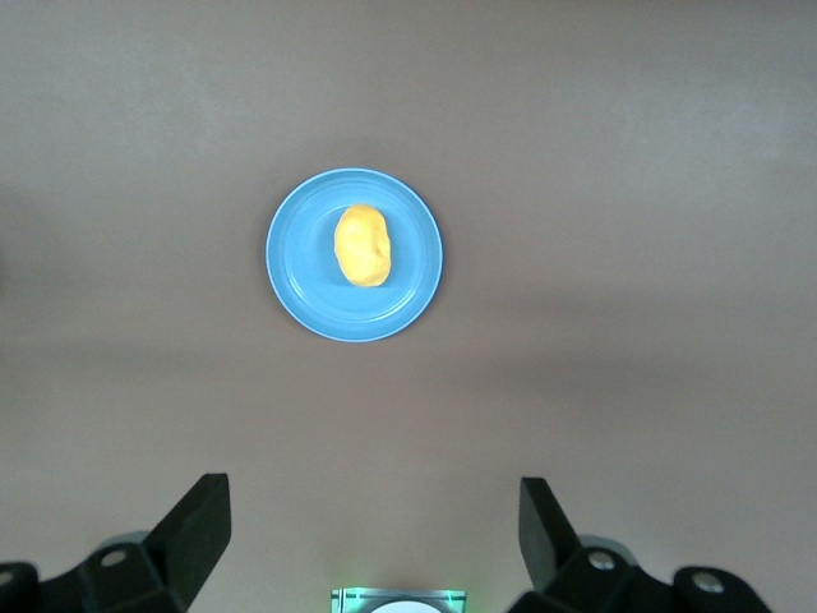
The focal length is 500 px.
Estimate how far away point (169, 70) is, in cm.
52.5
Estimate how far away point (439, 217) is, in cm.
57.5
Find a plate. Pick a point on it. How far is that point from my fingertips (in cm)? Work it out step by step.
Where the fingertips would meet: pixel (379, 488), depth ≈ 16.4 cm
Plate: pixel (338, 309), depth ≈ 58.8 cm
Forward = object depth - fingertip depth = 58.8 - 16.4 = 42.4 cm
Right of the fingertips ≈ -7.6 cm
Down from the fingertips ≈ -5.8 cm
Total distance = sqrt(forward^2 + right^2 + down^2) = sqrt(42.4^2 + (-7.6)^2 + (-5.8)^2) = 43.5 cm
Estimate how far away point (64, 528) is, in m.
0.654
